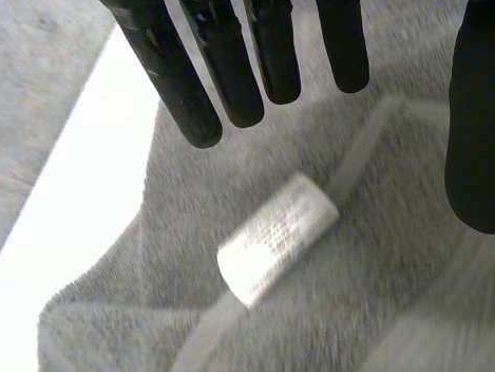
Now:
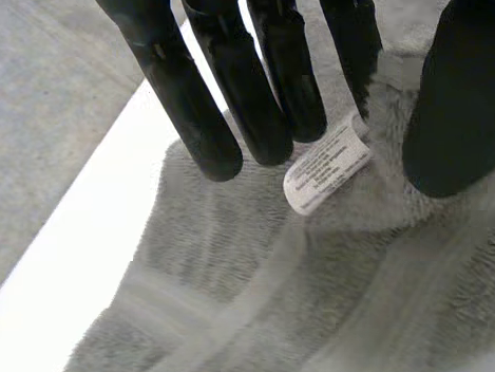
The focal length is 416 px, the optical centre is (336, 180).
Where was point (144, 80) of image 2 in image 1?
[38, 179]
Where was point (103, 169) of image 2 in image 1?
out of view
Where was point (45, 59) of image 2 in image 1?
out of view
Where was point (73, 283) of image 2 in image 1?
out of view
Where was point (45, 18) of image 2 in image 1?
out of view
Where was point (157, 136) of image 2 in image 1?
[58, 253]
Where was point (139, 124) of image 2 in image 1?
[37, 237]
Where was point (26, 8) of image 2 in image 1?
out of view
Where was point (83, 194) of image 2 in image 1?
out of view
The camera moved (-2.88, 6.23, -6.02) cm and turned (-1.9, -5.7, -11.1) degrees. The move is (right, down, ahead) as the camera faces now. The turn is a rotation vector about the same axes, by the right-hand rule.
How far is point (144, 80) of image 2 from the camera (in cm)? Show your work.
Match in image 1: (38, 179)
Lens distortion: small
Without the rotation = (38, 179) rotated by (1.9, 5.7, 11.1) degrees = (102, 116)
Shift in x = 102 - 144 = -42 px
Pixels from centre = 102 - 336 = -234 px
Depth = (focal length · move right - pixels from centre · move ahead) / shift = (416 · (-2.88) - (-234) · (-6.02)) / (-42) = (-1198.08 - 1408.68) / (-42) = -2606.76 / (-42) = 62.1 cm
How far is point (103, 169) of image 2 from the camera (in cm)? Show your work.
Match in image 1: out of view, so can't triangulate
Estimated depth ≈ 54.0 cm
